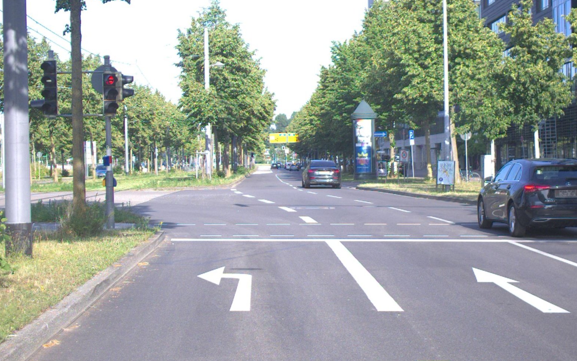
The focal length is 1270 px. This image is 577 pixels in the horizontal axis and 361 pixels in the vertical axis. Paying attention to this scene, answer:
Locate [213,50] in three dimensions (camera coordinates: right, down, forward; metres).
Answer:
(-4.46, -7.69, 76.07)

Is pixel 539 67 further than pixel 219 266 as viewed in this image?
Yes

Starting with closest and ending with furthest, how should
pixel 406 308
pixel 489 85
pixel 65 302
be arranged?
pixel 65 302
pixel 406 308
pixel 489 85

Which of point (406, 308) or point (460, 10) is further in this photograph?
point (460, 10)

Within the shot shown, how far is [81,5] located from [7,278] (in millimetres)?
10399

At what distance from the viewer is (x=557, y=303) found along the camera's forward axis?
13.2 metres

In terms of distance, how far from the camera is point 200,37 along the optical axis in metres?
77.2

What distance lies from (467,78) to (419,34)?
2.85 meters

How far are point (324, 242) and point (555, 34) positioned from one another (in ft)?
67.2

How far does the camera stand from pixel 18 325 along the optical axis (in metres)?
9.99

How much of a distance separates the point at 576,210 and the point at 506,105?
26.4 meters

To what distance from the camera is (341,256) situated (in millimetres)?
18780

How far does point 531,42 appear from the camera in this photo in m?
40.2

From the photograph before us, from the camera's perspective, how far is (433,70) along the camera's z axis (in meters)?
56.5

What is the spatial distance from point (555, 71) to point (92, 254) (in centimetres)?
2479

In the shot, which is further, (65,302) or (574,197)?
(574,197)

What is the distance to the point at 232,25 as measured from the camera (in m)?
76.4

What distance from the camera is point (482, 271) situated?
1680cm

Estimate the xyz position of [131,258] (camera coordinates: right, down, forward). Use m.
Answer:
(-2.06, 1.01, 16.68)

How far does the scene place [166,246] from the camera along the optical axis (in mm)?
20252

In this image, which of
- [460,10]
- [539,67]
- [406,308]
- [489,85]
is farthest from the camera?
[460,10]

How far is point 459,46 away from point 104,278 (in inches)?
1739

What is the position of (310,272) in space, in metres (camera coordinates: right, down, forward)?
(0.28, 1.17, 16.34)
